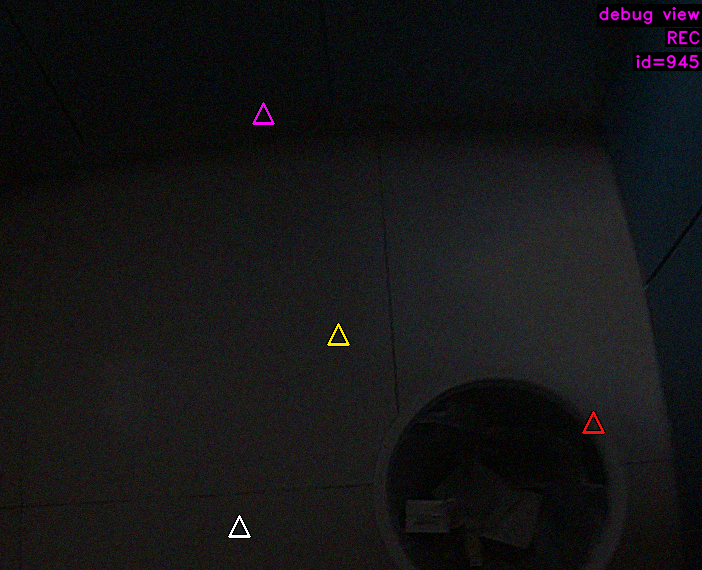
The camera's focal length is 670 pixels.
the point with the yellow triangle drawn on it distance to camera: 98.2 centimetres.
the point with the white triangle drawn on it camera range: 86.3 centimetres.
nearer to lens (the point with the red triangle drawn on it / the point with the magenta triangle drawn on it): The point with the red triangle drawn on it.
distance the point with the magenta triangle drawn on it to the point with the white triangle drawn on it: 64.1 centimetres.
